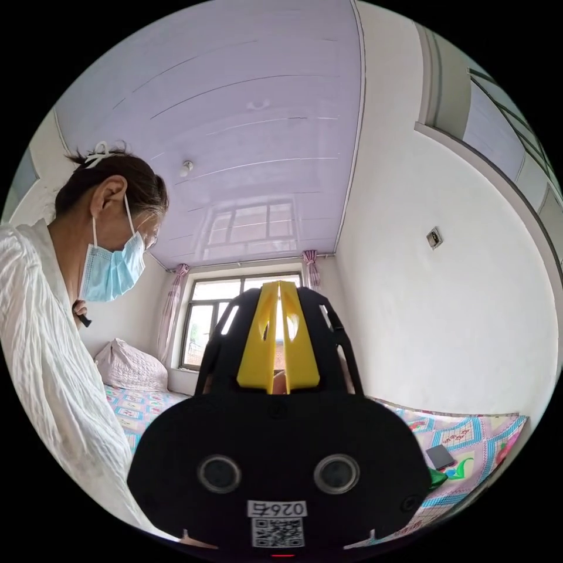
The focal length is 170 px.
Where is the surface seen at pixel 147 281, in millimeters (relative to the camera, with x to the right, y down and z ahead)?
(-2528, -49, 2483)

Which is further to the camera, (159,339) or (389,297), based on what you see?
(159,339)

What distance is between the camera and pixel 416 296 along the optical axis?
0.946 m

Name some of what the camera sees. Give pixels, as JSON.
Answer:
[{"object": "shirt", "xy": [40, 352]}, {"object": "pillow", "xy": [129, 368]}, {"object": "white wall", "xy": [458, 304]}, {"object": "window", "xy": [205, 319]}, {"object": "patterned quilt", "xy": [469, 431]}]

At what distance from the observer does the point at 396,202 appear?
1.024 metres

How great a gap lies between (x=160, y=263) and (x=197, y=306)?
1.221 metres

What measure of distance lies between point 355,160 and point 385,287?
1.462 m

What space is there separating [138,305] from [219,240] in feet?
6.081

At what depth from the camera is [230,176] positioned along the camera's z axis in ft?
5.398

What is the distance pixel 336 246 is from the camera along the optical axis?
9.171 ft

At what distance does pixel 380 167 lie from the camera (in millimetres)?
1104

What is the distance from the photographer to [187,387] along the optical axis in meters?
2.035

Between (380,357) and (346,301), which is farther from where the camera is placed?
(346,301)

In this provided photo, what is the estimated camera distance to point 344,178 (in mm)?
1726

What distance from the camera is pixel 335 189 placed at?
186.9 centimetres

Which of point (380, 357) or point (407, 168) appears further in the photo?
point (380, 357)

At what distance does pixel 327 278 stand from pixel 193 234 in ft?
7.649

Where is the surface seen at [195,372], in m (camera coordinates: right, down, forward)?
(-1.364, 1.374, 2.161)
